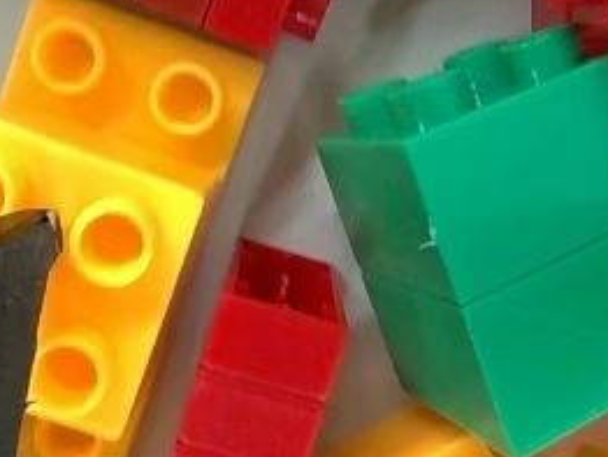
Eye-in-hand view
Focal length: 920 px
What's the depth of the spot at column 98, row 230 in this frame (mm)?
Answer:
Roughly 111 mm from the viewpoint.
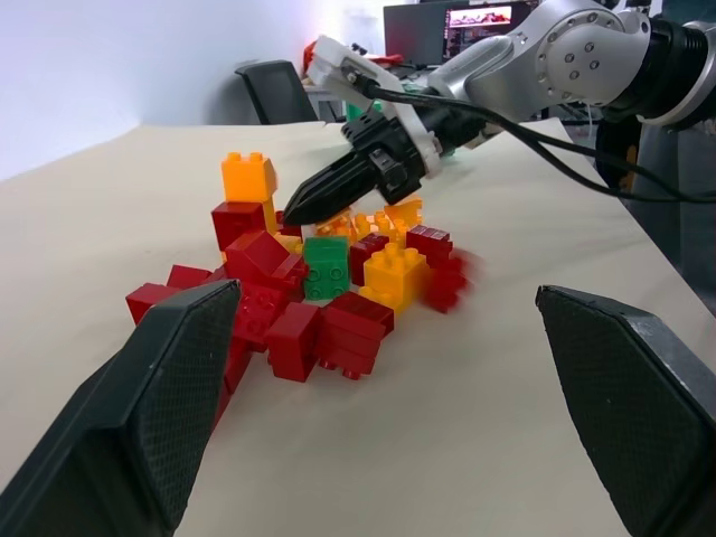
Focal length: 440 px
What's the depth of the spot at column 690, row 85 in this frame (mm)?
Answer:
Roughly 276 mm from the viewpoint.
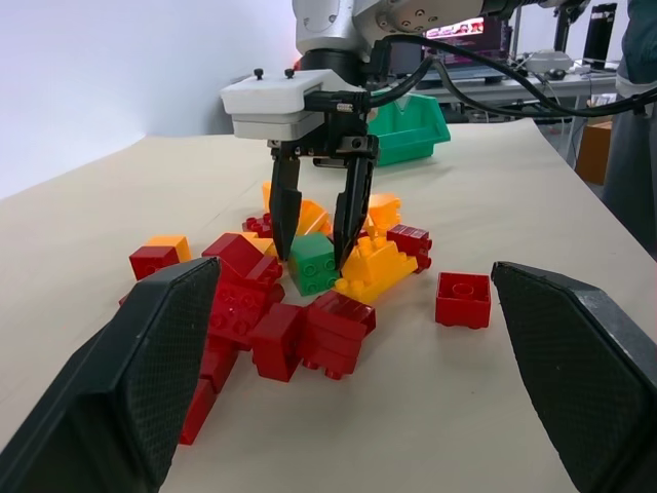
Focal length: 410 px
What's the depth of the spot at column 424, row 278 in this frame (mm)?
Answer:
Roughly 306 mm from the viewpoint.
